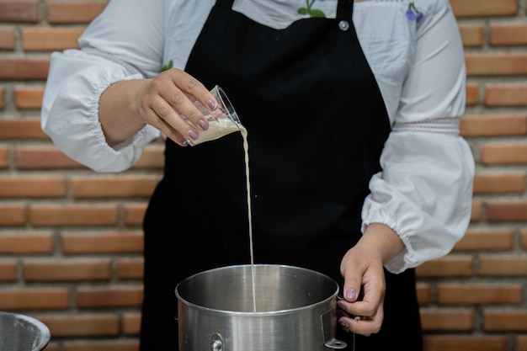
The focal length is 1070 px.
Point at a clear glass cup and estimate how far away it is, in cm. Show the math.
Pixel: (217, 119)
Edges: (207, 140), (227, 98)
Apparent size = sqrt((227 - 207)^2 + (140 - 98)^2) = 47 px
Actual size ≈ 6.5 cm
Distance = focal length * actual size / apparent size = 1070 * 6.5 / 47 = 148.0 cm
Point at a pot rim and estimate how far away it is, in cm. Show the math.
Pixel: (258, 312)
Edges: (177, 294), (337, 290)
Apparent size = sqrt((337 - 177)^2 + (294 - 290)^2) = 160 px
Actual size ≈ 20.5 cm
Distance = focal length * actual size / apparent size = 1070 * 20.5 / 160 = 137.1 cm
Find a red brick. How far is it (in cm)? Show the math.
Pixel: (66, 270)
Edges: (23, 270), (110, 269)
Apparent size = sqrt((110 - 23)^2 + (270 - 269)^2) = 87 px
Actual size ≈ 19.7 cm
Distance = focal length * actual size / apparent size = 1070 * 19.7 / 87 = 242.3 cm
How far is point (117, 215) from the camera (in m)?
2.390
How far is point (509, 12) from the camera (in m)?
2.296
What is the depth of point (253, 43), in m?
1.822
